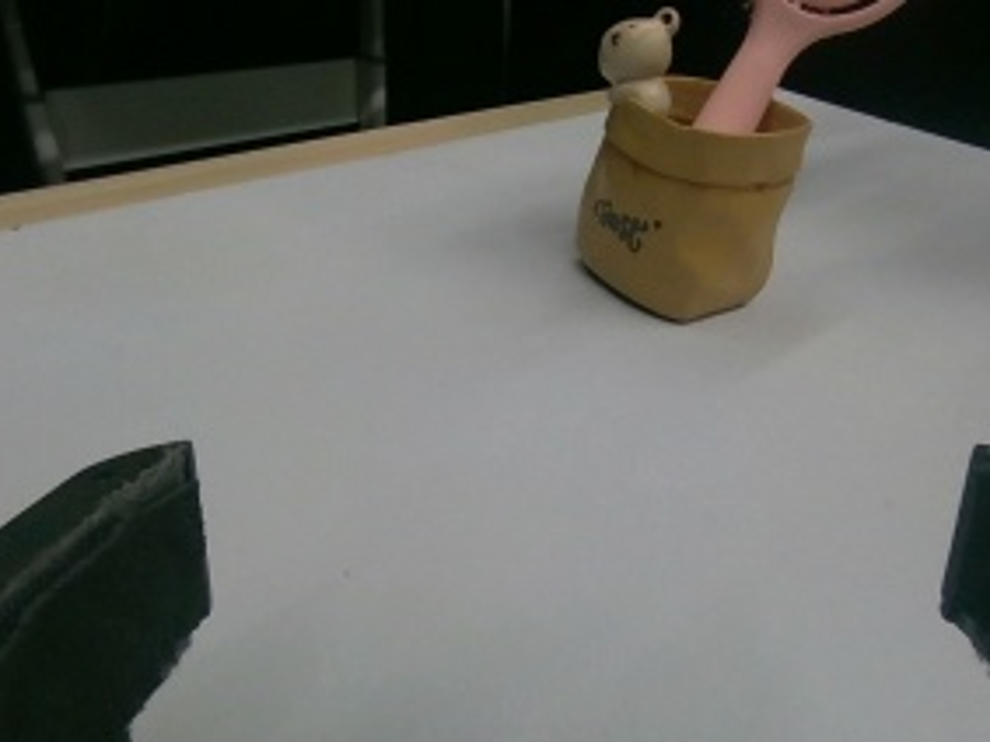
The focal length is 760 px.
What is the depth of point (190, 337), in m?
0.273
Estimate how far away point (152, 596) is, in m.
0.076
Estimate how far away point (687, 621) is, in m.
0.194
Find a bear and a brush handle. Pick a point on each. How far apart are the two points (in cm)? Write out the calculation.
Bear: at (638, 57), depth ≈ 28.3 cm
Brush handle: at (746, 78), depth ≈ 29.3 cm
Offset in the image plane ≈ 4.4 cm
Depth offset = 29.3 − 28.3 = 1.0 cm
Straight-line distance = √(offset in the image plane² + depth offset²) = √(4.4² + 1.0²) = 4.5 cm
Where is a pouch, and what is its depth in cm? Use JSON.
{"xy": [694, 211], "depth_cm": 28.2}
